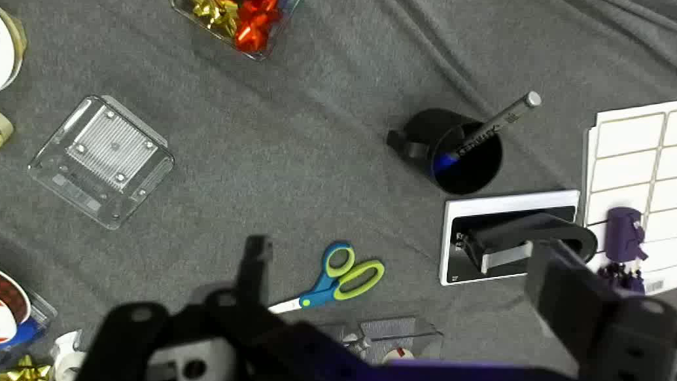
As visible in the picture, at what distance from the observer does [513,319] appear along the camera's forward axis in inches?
30.85

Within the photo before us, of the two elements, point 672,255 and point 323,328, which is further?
point 672,255

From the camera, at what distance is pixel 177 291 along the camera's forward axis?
0.61 meters

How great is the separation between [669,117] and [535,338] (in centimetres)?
38.9

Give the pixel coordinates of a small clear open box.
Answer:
[104,163]

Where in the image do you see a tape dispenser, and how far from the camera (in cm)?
[517,244], 63.2 cm

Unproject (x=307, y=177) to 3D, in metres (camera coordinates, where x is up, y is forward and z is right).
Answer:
(0.017, 0.603, -0.040)

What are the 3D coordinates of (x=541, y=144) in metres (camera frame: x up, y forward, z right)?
(0.062, 0.669, 0.275)

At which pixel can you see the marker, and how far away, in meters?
[497, 125], 0.508 meters

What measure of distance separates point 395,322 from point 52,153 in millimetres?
504

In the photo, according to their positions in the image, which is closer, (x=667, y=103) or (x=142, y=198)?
(x=142, y=198)

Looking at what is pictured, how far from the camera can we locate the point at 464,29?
23.28 inches

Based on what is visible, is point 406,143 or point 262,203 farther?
point 262,203

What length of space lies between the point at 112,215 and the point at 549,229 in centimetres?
56.4

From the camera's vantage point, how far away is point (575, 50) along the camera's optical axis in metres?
0.63

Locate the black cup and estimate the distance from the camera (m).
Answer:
(428, 130), 0.558 m

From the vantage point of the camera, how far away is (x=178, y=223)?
1.902ft

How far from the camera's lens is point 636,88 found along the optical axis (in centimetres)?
67.3

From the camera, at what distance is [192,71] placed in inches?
20.77

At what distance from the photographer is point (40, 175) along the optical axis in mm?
521

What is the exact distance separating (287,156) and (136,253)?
8.71 inches
